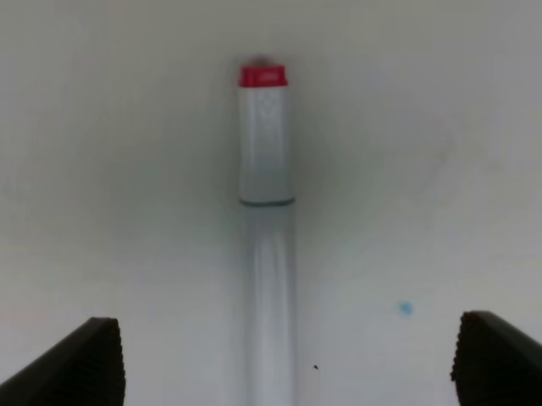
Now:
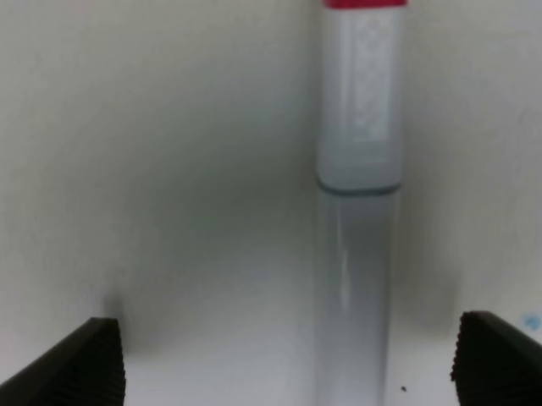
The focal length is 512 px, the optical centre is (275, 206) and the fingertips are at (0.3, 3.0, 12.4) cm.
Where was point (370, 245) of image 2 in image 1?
[277, 243]
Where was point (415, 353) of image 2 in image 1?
[321, 334]
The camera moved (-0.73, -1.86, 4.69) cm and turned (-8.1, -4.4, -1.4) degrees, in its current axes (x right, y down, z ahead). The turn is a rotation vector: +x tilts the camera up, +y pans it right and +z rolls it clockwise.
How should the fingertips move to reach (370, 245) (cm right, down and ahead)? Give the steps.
Same point in image 1: (277, 243)
Lens distortion: small
Corrected for the turn = (277, 243) rotated by (8.1, 4.4, 1.4) degrees = (316, 171)
Parallax in y = 171 - 245 = -74 px
Pixels from centre = 171 - 206 = -35 px
Depth = (focal length · move down - pixels from centre · move ahead) / parallax = (512 · (-1.86) - (-35) · 4.69) / (-74) = (-952.32 - (-164.15)) / (-74) = -788.17 / (-74) = 10.7 cm
Right of the camera = (x - centre x) · depth / focal length = (370 - 275) · 10.7 / 512 = 2.0 cm
Down from the camera = (y - centre y) · depth / focal length = (245 - 206) · 10.7 / 512 = 0.8 cm
Offset = (right, down, depth) - fingertips = (2.0, 0.8, 10.7) - (0.3, 3.0, 12.4) = (1.7, -2.2, -1.7) cm
Between the fingers? no
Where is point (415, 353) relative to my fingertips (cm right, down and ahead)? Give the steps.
Same point in image 1: (321, 334)
Lens distortion: small
Corrected for the turn = (321, 334) rotated by (8.1, 4.4, 1.4) degrees = (357, 262)
Parallax in y = 262 - 353 = -91 px
Pixels from centre = 262 - 206 = 56 px
Depth = (focal length · move down - pixels from centre · move ahead) / parallax = (512 · (-1.86) - 56 · 4.69) / (-91) = (-952.32 - 262.64) / (-91) = -1214.96 / (-91) = 13.4 cm
Right of the camera = (x - centre x) · depth / focal length = (415 - 275) · 13.4 / 512 = 3.7 cm
Down from the camera = (y - centre y) · depth / focal length = (353 - 206) · 13.4 / 512 = 3.8 cm
Offset = (right, down, depth) - fingertips = (3.7, 3.8, 13.4) - (0.3, 3.0, 12.4) = (3.4, 0.8, 1.0) cm
Between the fingers? maybe
